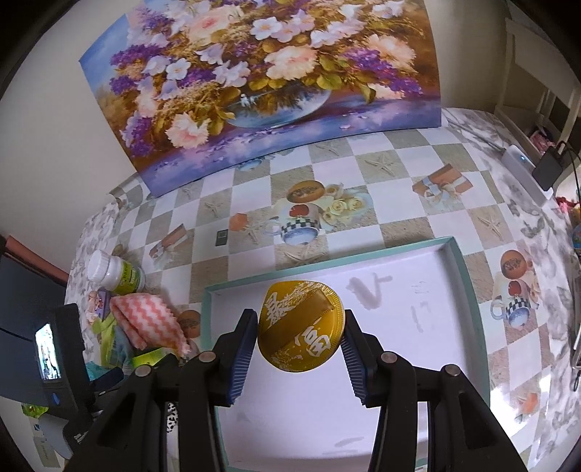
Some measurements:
<question>Depth reading at the round gold pouch seen at (301,326)?</question>
<answer>~10.4 centimeters.</answer>
<question>what depth is the checkered tablecloth seen at (381,181) at</question>
<answer>~27.8 centimeters.</answer>
<question>Is the point at (219,397) farther from the camera than the flower painting seen at (261,80), or is it the other way around?</question>
<answer>The flower painting seen at (261,80).</answer>
<question>Now find how far the flower painting seen at (261,80) is from the checkered tablecloth seen at (381,181).</question>
<answer>~23.5 centimeters.</answer>
<question>From where this photo was taken, how far away is the point at (473,348)?</question>
<answer>~16.5 centimeters.</answer>
<question>Would you say the point at (375,305) or the point at (173,297) is farther from the camera?</question>
<answer>The point at (173,297).</answer>
<question>How far from the round gold pouch seen at (301,326) is the point at (219,397)?</question>
<answer>~5.3 centimeters.</answer>
